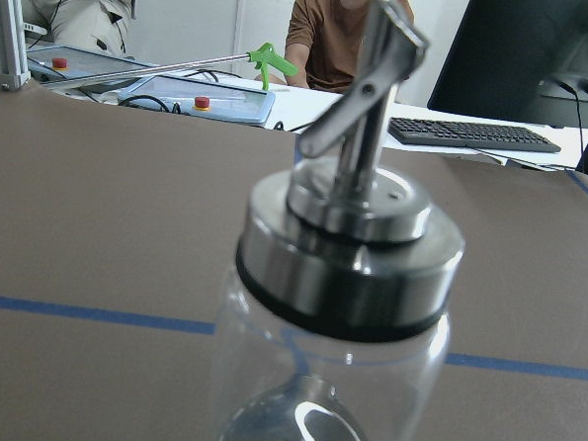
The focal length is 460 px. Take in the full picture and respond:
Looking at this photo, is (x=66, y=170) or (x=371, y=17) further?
(x=66, y=170)

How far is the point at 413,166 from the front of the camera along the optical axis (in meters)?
0.611

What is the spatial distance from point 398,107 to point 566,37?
57.0 cm

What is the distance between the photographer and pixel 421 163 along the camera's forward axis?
0.628 metres

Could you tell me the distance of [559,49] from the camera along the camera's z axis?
0.719 meters

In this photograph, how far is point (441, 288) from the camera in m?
0.098

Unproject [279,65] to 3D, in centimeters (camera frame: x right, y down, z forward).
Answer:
(-3.8, -40.1, 117.9)

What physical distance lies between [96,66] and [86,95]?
159 mm

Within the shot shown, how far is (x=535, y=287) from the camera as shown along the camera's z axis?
1.326ft

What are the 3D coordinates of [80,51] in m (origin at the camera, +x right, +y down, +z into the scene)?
(-0.538, -0.425, 1.142)

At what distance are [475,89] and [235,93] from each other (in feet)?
1.733

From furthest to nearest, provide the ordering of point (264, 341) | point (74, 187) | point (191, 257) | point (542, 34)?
point (542, 34) → point (74, 187) → point (191, 257) → point (264, 341)

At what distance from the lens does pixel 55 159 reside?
18.22 inches

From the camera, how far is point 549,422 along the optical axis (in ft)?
0.907

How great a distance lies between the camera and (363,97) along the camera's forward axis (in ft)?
0.300

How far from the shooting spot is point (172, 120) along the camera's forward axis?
61.5 cm

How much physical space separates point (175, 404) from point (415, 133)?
902 millimetres

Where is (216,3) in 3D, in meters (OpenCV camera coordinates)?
(-0.395, -1.112, 2.325)

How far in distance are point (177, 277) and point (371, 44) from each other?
277 mm

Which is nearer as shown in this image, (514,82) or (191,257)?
(191,257)

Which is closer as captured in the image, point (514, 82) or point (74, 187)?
point (74, 187)

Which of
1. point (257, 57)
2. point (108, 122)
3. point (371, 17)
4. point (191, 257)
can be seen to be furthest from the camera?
point (257, 57)

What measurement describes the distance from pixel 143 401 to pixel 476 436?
185mm
